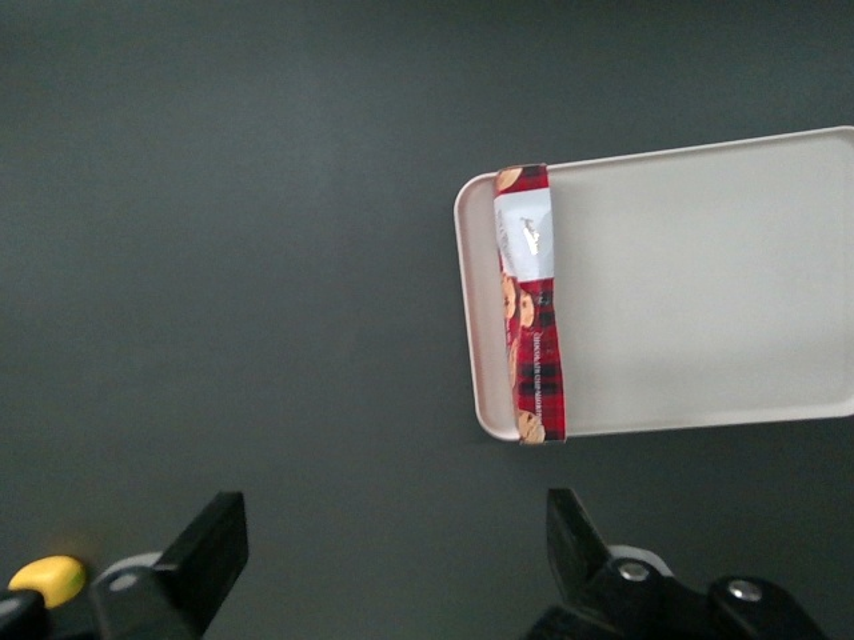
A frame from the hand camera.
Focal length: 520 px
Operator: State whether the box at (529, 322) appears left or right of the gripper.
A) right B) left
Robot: A
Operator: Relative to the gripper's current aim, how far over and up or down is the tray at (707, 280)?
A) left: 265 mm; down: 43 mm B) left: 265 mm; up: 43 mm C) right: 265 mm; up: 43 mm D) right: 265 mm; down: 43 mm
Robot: C
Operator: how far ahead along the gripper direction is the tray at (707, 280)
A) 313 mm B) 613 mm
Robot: A
